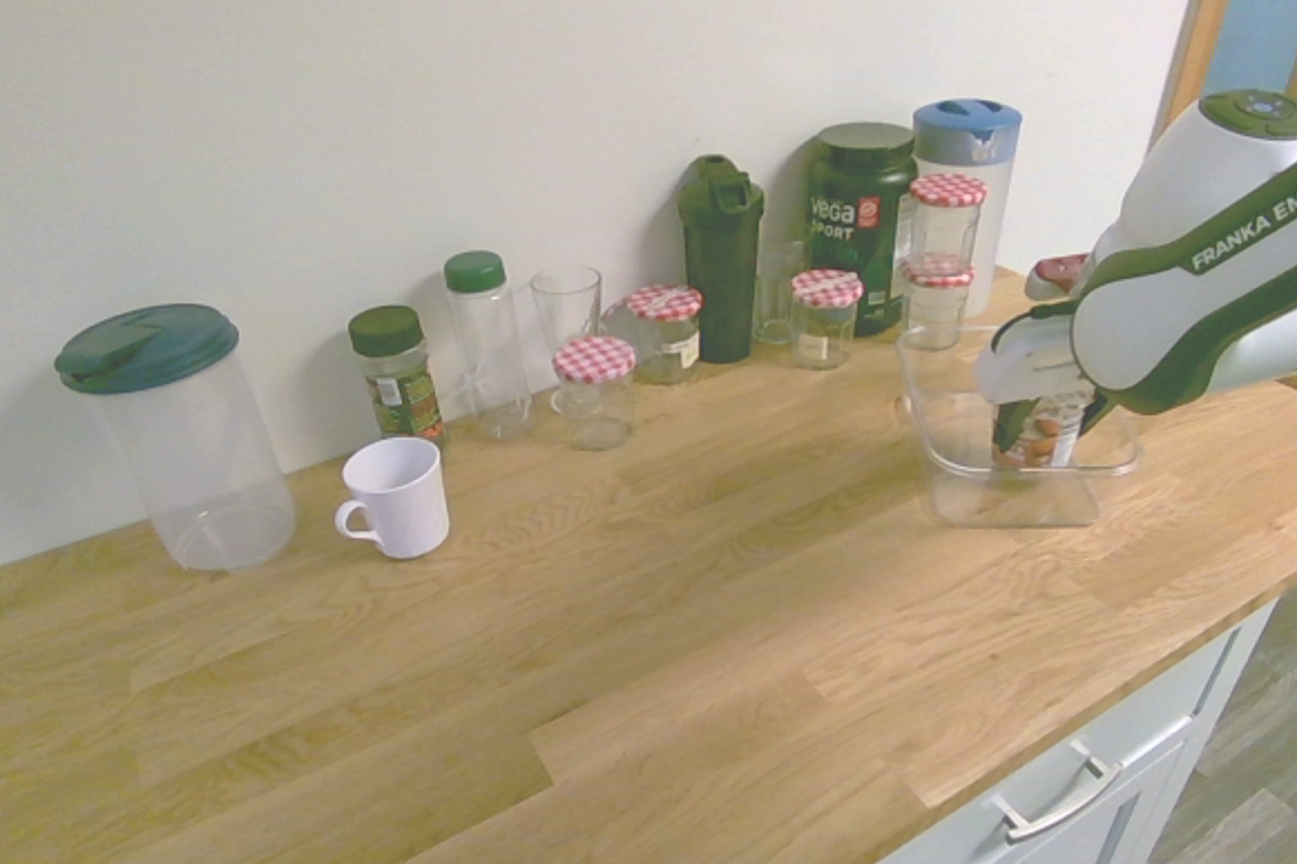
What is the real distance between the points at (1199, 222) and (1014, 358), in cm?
15.1
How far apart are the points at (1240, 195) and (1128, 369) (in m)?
0.134
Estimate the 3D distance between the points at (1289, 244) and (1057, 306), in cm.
22.9
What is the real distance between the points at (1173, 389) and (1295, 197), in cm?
11.9
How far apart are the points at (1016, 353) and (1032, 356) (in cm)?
1.3
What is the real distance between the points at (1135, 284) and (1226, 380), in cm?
7.8
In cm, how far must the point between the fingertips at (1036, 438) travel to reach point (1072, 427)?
3.3
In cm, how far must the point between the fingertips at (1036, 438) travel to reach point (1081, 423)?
4.0
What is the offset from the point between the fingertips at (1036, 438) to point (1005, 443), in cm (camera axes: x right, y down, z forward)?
-3.8, 0.5, -2.4
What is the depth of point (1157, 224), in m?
0.570
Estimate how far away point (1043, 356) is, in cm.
66.7
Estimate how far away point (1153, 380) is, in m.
0.501
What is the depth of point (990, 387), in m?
0.693
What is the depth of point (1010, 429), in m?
0.774
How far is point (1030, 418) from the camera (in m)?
0.758
